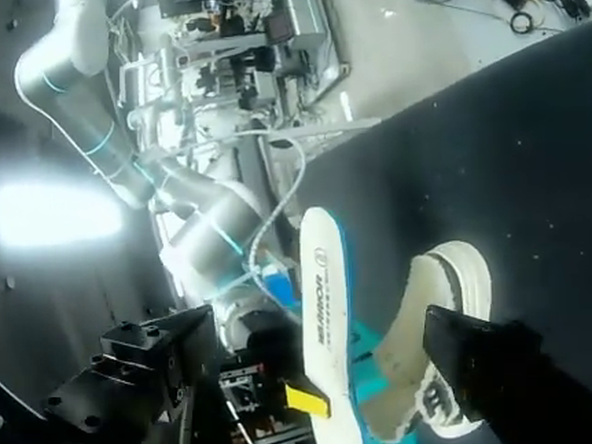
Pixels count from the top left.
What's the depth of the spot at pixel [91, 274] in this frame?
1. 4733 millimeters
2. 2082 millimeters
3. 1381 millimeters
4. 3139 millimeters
4. 3139 millimeters
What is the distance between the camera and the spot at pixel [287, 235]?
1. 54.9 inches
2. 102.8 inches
1. 54.9 inches
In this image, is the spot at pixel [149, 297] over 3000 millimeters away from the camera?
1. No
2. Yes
2. Yes
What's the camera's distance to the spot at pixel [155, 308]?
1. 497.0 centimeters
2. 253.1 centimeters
1. 497.0 centimeters
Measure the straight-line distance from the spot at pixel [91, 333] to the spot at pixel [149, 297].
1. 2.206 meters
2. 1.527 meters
1. 2.206 meters
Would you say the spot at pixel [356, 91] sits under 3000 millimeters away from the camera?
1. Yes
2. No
1. Yes
